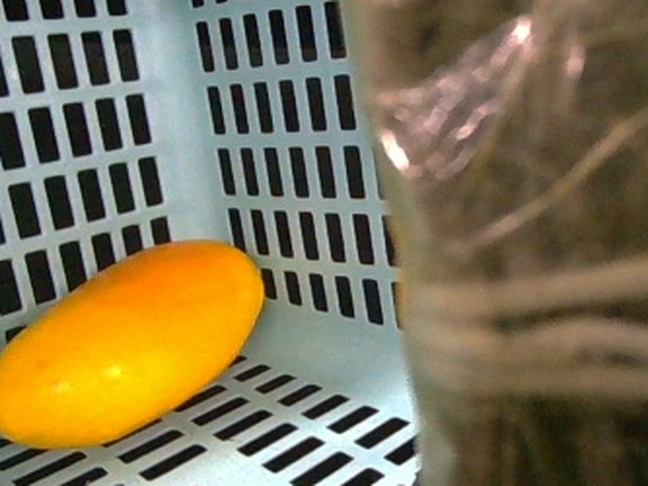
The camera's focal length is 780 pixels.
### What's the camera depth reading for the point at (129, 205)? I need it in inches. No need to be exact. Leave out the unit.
14

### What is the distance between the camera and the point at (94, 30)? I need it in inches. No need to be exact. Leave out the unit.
13

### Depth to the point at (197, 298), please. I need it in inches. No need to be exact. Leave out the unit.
13

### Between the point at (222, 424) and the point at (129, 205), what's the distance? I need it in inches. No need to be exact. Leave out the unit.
4

